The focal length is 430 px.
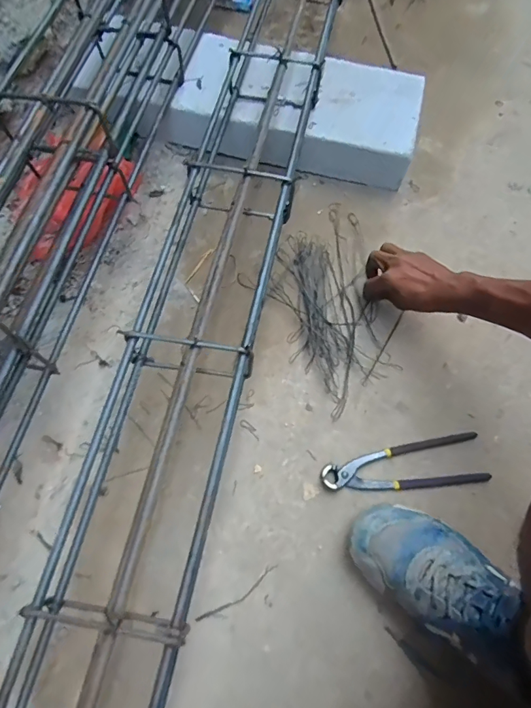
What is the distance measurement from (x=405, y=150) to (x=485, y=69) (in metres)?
0.34

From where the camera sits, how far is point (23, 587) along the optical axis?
1.656ft

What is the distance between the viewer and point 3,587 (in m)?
0.51

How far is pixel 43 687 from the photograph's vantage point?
0.48 m

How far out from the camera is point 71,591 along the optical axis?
0.50 meters

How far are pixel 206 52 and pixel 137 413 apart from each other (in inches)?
24.18

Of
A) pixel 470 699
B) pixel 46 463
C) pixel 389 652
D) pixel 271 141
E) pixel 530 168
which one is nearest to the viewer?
pixel 470 699

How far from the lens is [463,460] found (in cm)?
56.9

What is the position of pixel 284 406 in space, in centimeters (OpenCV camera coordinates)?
(2.6, 7.2, 59.1)

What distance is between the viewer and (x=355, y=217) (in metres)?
0.70

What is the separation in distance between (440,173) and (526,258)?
203 millimetres

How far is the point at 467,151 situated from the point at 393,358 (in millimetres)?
436

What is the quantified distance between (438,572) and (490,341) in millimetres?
343

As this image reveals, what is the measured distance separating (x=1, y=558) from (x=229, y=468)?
288 mm

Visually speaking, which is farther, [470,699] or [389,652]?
[389,652]

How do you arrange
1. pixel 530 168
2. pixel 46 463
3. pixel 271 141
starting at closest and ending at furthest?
1. pixel 46 463
2. pixel 271 141
3. pixel 530 168

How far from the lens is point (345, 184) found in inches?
28.88

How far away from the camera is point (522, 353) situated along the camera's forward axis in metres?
0.63

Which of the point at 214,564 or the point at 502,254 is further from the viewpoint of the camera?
the point at 502,254

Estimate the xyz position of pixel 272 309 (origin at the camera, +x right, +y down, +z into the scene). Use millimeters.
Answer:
(10, -66, 639)

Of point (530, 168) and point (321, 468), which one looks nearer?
point (321, 468)

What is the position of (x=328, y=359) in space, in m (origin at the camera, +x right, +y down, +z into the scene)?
(0.089, 0.008, 0.608)

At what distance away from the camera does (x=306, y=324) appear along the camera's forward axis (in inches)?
24.41
